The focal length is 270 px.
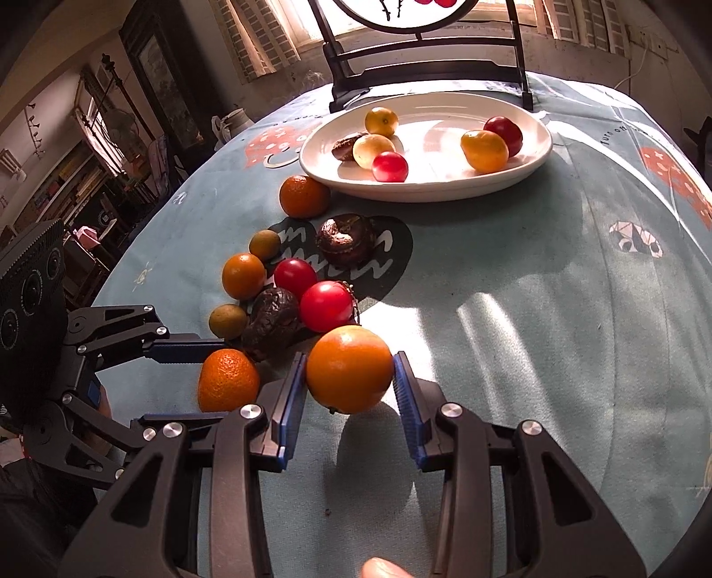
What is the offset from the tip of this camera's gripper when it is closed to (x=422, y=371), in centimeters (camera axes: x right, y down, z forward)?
(3.5, 0.6, 0.4)

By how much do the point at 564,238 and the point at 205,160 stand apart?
1.90 m

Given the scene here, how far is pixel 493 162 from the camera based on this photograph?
177 mm

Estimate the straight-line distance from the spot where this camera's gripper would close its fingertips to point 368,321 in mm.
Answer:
39

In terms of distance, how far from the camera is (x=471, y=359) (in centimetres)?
12.7

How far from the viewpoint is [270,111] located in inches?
48.50

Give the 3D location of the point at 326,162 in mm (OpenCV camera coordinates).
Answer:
(-27, -135, 267)

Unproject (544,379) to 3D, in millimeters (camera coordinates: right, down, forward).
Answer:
(94, 44, 105)

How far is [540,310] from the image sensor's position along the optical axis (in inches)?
4.96

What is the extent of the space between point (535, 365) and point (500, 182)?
117 mm

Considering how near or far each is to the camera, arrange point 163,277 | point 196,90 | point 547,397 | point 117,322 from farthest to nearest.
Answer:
point 196,90 > point 163,277 > point 117,322 > point 547,397

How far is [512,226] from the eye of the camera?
16.5cm

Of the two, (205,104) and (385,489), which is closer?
(385,489)

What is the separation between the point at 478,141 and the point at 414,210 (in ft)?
0.26

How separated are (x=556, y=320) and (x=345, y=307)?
12.1 centimetres

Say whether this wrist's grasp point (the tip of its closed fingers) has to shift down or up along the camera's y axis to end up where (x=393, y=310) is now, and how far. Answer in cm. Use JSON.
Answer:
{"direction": "up", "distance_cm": 2.5}

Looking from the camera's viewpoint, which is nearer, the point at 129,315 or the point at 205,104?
the point at 129,315

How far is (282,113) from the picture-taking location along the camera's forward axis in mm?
539

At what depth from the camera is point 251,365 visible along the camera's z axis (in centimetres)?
14.0

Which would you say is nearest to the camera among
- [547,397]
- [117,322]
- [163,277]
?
[547,397]

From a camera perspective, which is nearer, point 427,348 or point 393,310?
point 427,348

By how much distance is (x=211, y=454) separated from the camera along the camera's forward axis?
0.06 m

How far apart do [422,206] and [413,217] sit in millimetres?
15

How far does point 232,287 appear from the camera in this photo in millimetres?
191

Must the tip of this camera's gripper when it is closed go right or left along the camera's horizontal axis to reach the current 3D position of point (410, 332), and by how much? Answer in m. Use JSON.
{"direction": "right", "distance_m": 0.031}

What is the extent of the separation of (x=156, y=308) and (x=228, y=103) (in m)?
1.64

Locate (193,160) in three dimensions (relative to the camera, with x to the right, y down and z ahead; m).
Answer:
(-1.098, -0.897, 1.505)
